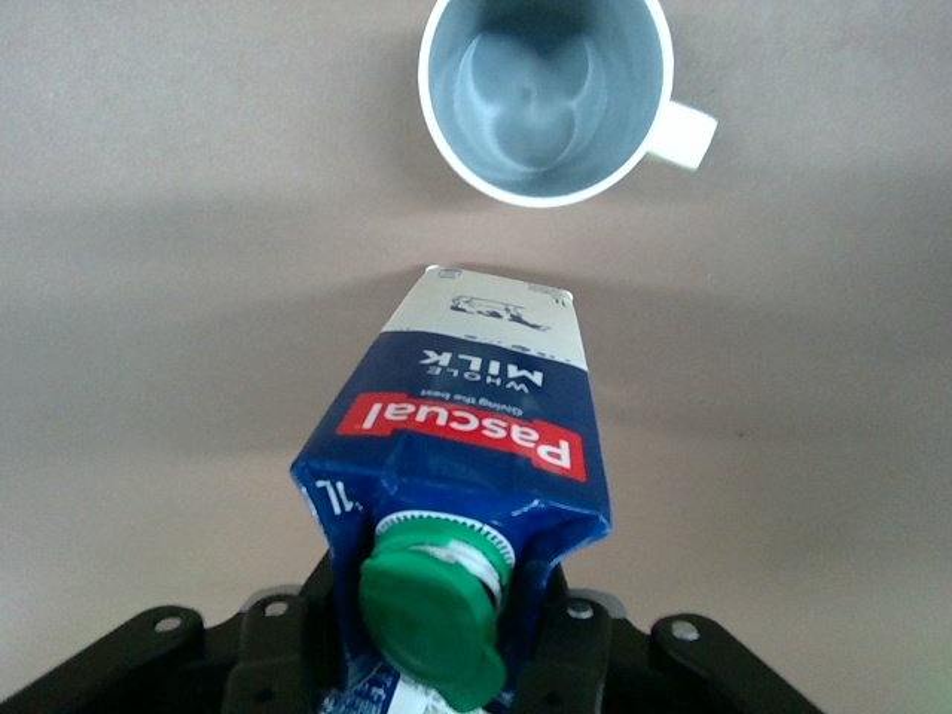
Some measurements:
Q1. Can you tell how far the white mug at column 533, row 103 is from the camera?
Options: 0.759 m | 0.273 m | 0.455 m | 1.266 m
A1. 0.273 m

